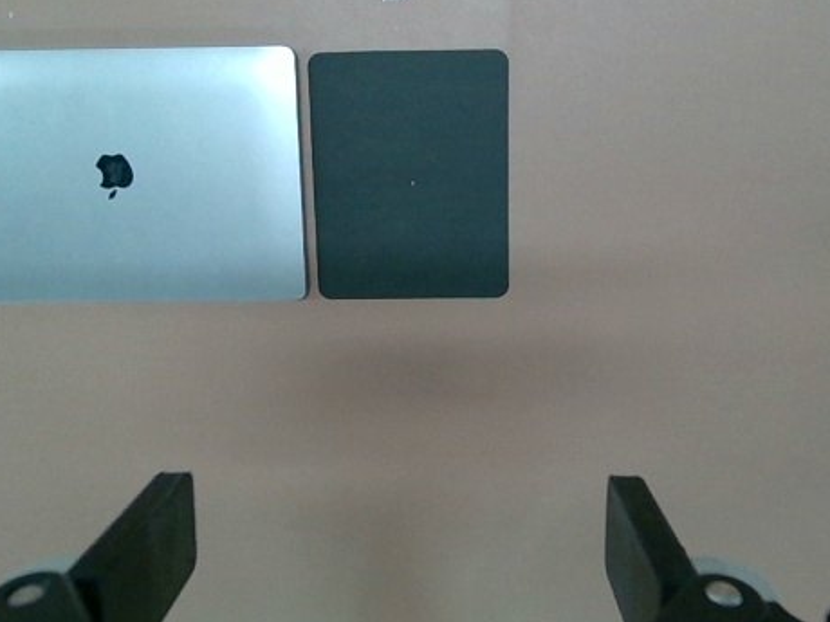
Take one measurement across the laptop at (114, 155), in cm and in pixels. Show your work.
Real size ~ 21.2 cm
Edges: (113, 48), (117, 299)
Size in the image = sqrt((117 - 113)**2 + (299 - 48)**2) = 251 px
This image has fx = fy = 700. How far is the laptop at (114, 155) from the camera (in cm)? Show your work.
Depth = focal length * real size / size in the image = 700 * 21.2 / 251 = 59.1 cm
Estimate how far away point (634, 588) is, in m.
0.126
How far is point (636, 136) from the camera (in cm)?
57.7
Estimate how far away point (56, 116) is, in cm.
57.5
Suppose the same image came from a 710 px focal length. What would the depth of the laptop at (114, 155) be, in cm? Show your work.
Depth = focal length * real size / size in the image = 710 * 21.2 / 251 = 60.0 cm
